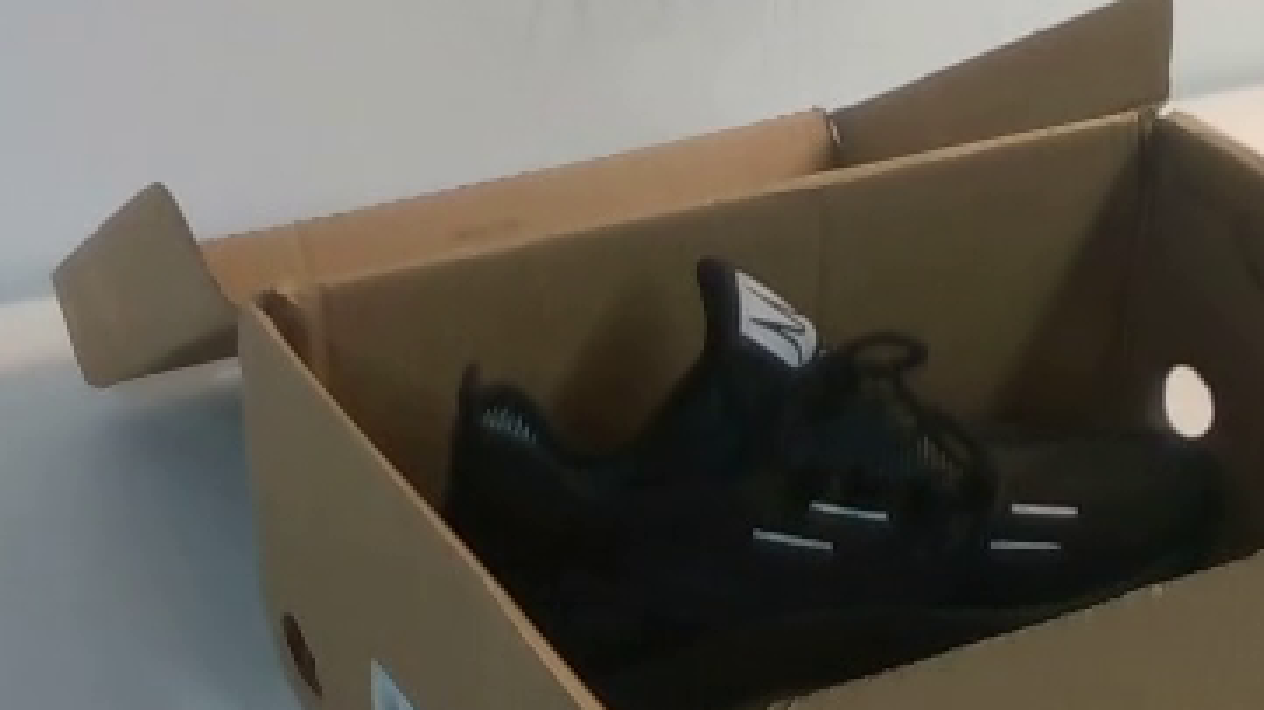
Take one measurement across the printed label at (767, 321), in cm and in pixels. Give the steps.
Real size ≈ 2.7 cm
Endpoints: (739, 300), (812, 355)
Apparent size = sqrt((812 - 739)^2 + (355 - 300)^2) = 91 px
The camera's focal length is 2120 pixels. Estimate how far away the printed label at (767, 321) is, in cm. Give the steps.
Depth = focal length * real size / apparent size = 2120 * 2.7 / 91 = 62.9 cm
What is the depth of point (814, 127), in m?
0.862
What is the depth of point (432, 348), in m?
0.603
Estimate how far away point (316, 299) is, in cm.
57.7
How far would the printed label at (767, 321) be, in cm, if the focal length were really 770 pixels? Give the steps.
Depth = focal length * real size / apparent size = 770 * 2.7 / 91 = 22.8 cm
